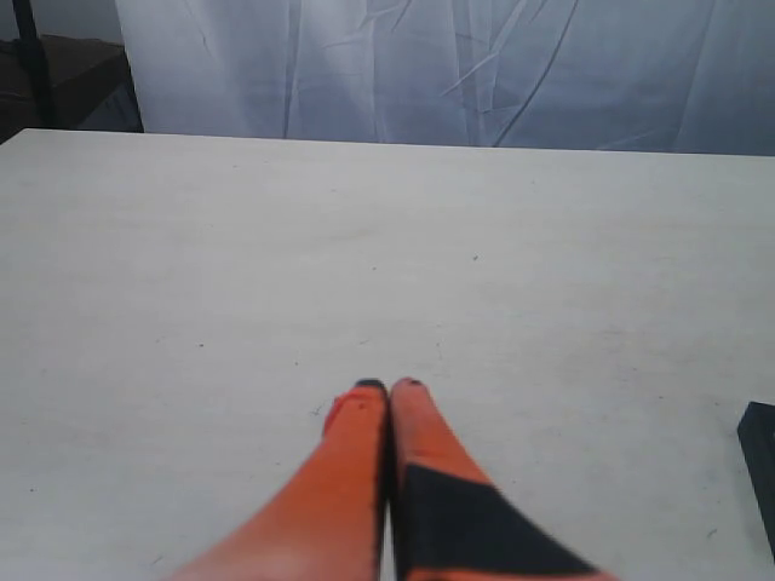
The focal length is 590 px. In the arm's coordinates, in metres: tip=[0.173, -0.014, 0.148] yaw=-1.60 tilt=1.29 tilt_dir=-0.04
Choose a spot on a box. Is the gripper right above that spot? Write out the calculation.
Box: pixel (761, 454)
Spot straight below the gripper: below the image
Error right in the image ≈ 0.200 m
Error up in the image ≈ 0.115 m
Image right, in the arm's axes = (cos(yaw), sin(yaw)) = (cos(-1.60), sin(-1.60)) = (-0.029, -1.000)
Image up, in the arm's axes = (-sin(yaw), cos(yaw)) = (1.000, -0.029)
Move = error right × image right + error up × image up = 0.200 × (-0.029, -1.000) + 0.115 × (1.000, -0.029) = (0.109, -0.203) m
New position = tip + move = (0.173, -0.014) + (0.109, -0.203) = (0.282, -0.217) m
Distance to move = √(0.109² + (-0.203)²) = 0.230 m
Lined up (within 0.02 m)? 0.230 ≥ 0.02, so no
